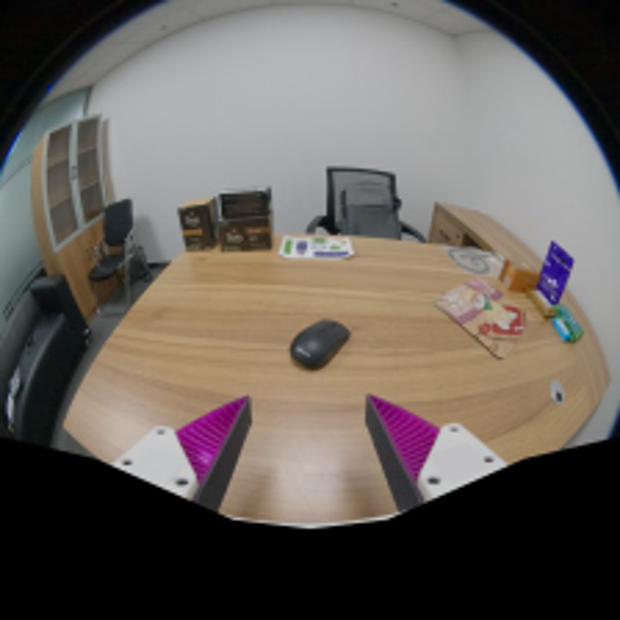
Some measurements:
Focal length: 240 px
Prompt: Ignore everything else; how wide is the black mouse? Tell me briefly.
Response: 54 mm or so.

